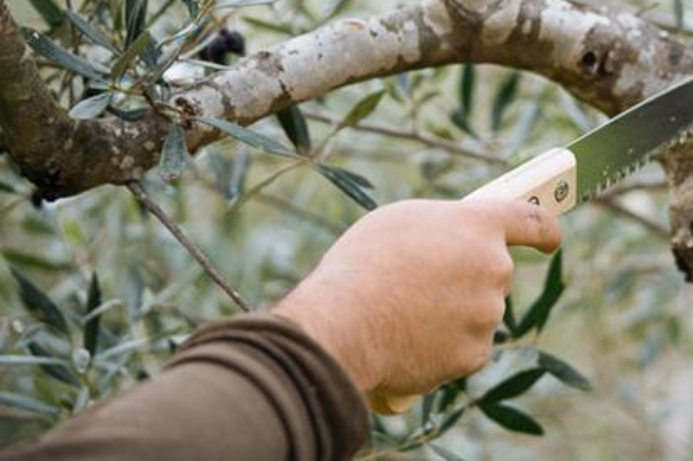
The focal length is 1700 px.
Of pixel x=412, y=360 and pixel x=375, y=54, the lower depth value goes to pixel x=412, y=360.
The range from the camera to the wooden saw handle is 83.7 centimeters.
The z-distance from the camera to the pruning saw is 93.6 centimeters.
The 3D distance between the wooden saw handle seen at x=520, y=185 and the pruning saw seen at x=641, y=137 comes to 12.2 centimeters.
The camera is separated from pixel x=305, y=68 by 89.8 centimeters.
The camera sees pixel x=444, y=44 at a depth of 93.2 centimeters.
